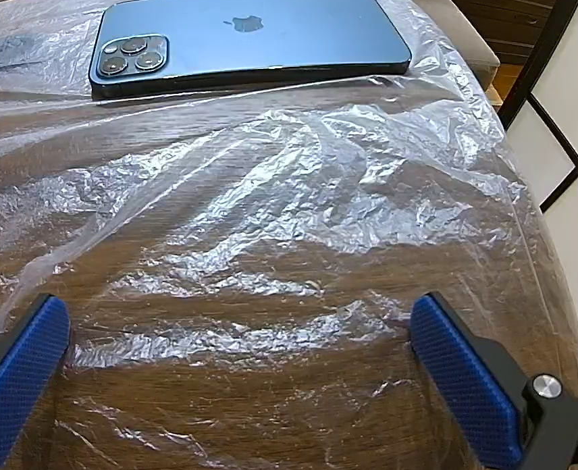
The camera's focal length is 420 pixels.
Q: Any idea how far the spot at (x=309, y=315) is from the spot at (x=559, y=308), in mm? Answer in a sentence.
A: From the spot at (x=309, y=315) to the spot at (x=559, y=308) it is 80 millimeters.
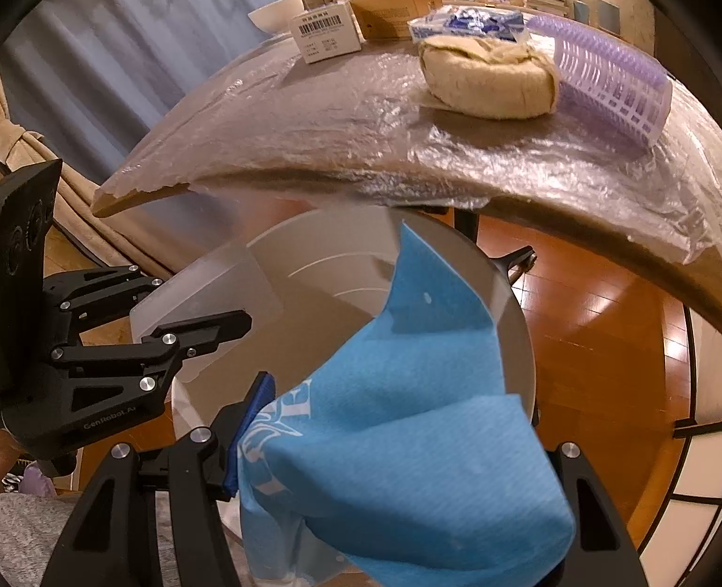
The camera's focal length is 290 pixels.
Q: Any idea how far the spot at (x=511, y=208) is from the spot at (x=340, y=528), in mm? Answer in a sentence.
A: From the spot at (x=511, y=208) to the spot at (x=340, y=528) it is 100 millimeters.
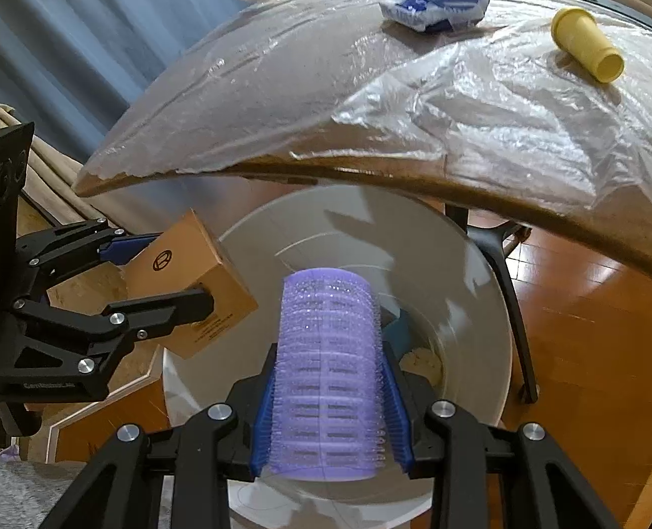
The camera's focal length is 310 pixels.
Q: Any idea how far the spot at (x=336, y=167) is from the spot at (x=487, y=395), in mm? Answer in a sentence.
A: From the spot at (x=336, y=167) to the spot at (x=487, y=395) it is 160 millimeters.
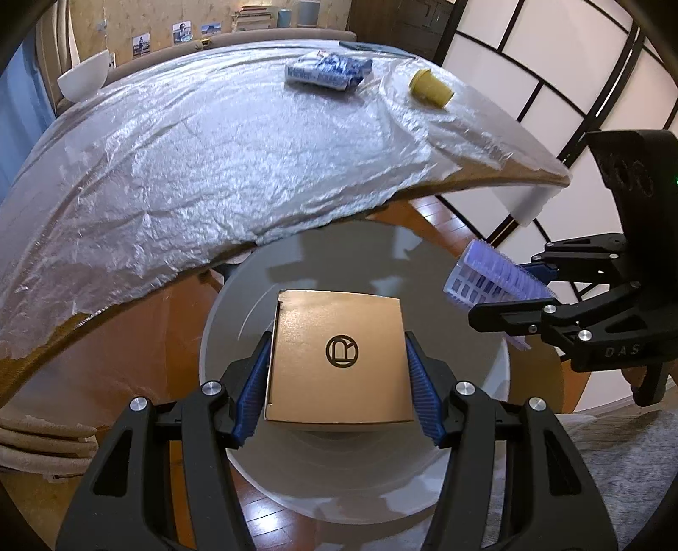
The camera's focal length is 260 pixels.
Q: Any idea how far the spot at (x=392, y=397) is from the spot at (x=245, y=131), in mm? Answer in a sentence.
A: From the spot at (x=392, y=397) to the spot at (x=245, y=131) it is 158 millimeters.
